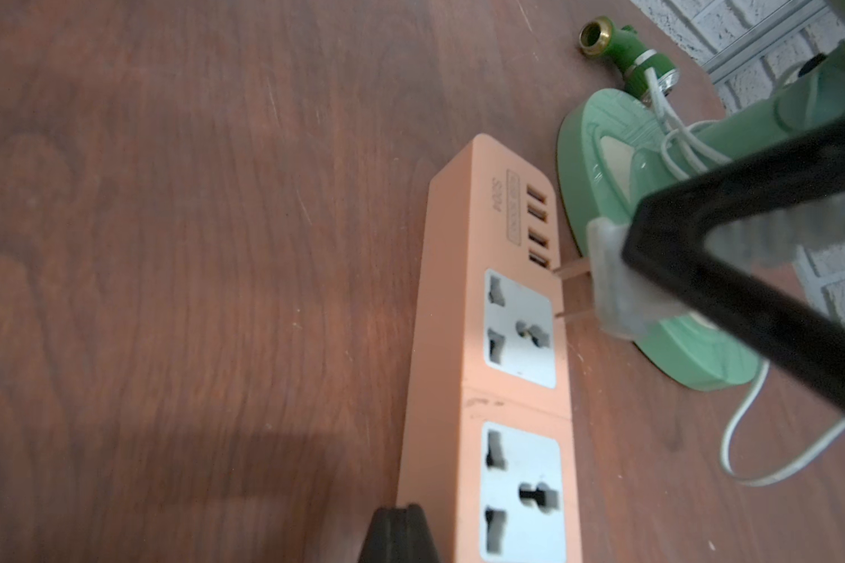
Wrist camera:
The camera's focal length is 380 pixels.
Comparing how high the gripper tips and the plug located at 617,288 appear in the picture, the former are lower.
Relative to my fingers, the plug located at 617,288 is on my right.
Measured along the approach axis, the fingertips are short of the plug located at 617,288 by 2 centimeters.
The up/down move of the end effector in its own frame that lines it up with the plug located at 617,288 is 5 centimeters up.
